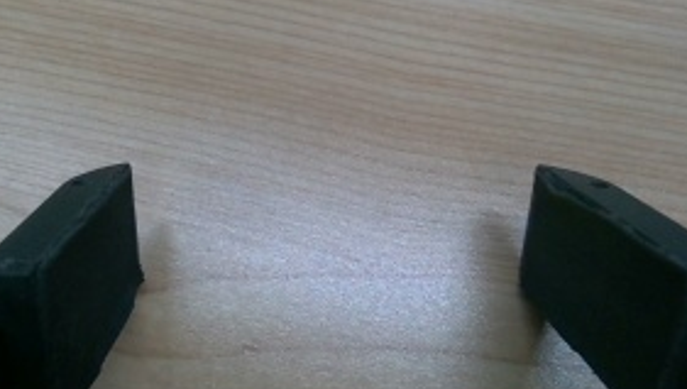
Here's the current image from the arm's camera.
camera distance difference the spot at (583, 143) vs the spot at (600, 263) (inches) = 2
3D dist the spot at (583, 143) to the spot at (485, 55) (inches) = 1
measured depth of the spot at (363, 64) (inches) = 5
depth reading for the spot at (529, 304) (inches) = 4
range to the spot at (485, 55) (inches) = 5
